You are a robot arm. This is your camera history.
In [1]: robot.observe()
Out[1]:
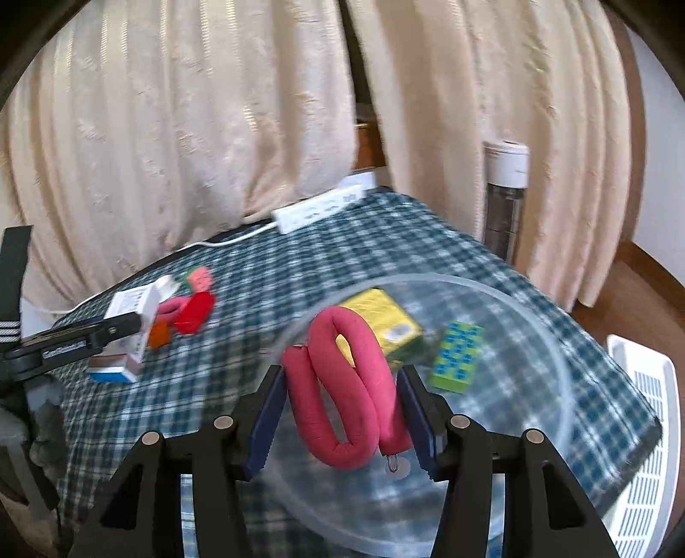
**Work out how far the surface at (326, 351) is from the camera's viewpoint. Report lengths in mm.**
It's roughly 112 mm from the lens.

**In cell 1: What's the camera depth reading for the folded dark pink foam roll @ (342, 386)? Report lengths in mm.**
Depth: 100 mm.

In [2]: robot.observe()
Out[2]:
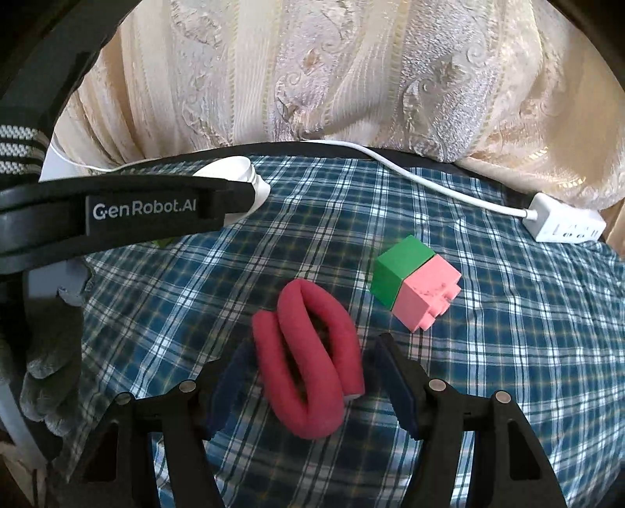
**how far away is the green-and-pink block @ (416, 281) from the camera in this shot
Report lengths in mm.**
The camera is 113 mm from the green-and-pink block @ (416, 281).

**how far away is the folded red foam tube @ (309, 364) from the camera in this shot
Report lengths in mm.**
Approximately 99 mm.

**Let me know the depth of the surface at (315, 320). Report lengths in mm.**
I'd say 133 mm.

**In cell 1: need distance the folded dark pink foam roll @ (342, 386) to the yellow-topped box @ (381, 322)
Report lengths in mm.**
They're about 107 mm apart.

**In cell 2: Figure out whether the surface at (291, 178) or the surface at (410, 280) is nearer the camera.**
The surface at (410, 280) is closest.

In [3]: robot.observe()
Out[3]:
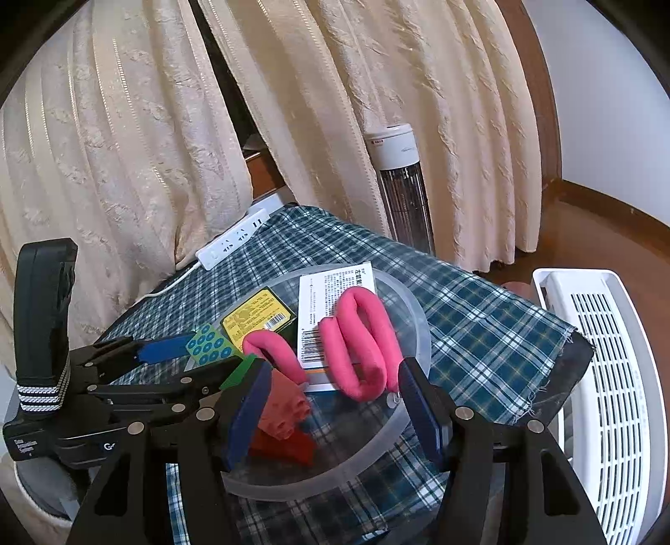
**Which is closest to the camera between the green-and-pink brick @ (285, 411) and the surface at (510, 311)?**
The green-and-pink brick @ (285, 411) is closer.

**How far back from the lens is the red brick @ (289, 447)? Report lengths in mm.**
The red brick @ (289, 447) sits about 133 mm away.

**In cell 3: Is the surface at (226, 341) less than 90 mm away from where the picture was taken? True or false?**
false

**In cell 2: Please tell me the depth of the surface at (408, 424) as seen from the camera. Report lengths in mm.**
65 mm or so.

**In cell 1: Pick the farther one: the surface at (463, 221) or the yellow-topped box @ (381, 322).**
The surface at (463, 221) is the farther one.

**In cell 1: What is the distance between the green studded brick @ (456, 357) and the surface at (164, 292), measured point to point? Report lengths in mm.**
Around 456 mm.

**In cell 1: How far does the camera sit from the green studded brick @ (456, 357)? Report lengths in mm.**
About 186 mm from the camera.

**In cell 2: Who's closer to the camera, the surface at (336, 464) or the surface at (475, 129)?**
The surface at (336, 464) is closest.

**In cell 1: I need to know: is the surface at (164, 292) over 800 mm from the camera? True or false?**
false

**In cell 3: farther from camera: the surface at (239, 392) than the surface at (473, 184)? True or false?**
false

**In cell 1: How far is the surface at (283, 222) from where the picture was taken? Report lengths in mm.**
Maybe 461 mm.

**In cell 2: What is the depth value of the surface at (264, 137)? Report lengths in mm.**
Maybe 307 mm.

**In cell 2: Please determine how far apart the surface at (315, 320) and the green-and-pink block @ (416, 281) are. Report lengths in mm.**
They're about 59 mm apart.

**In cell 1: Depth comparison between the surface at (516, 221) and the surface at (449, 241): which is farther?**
The surface at (516, 221) is further away.

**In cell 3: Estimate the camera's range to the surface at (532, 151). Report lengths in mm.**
Roughly 798 mm from the viewpoint.

